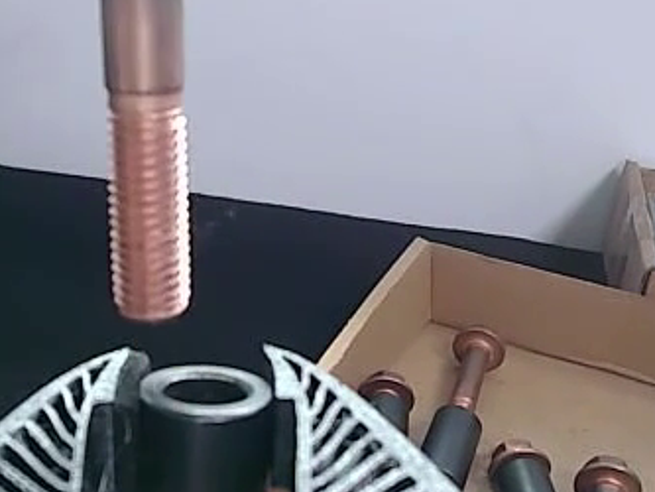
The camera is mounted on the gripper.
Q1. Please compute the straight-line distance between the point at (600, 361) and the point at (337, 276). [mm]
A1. Roughly 130 mm.

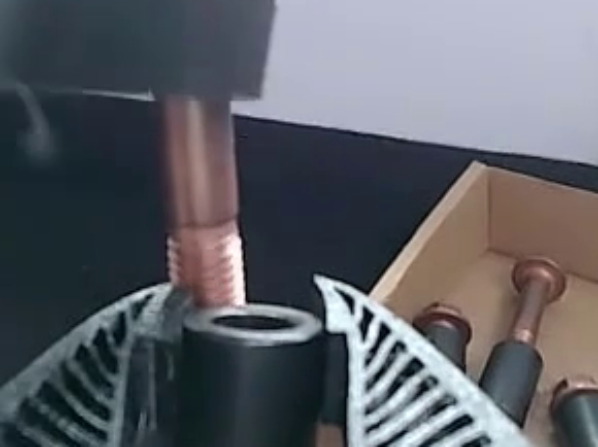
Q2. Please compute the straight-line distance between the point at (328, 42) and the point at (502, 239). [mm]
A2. Roughly 158 mm.

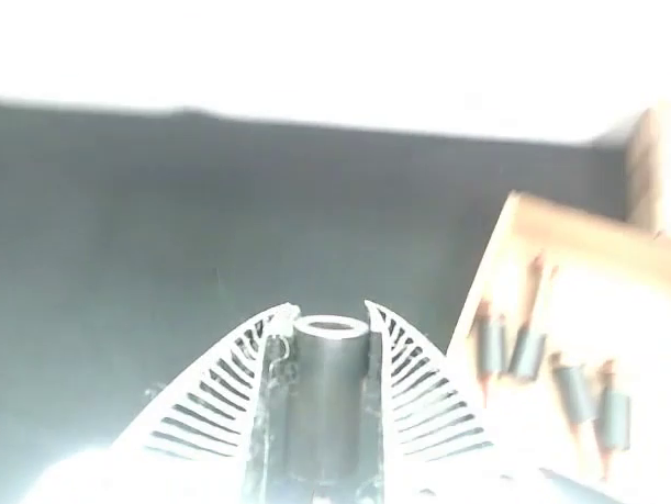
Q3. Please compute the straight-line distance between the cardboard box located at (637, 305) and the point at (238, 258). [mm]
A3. Roughly 307 mm.

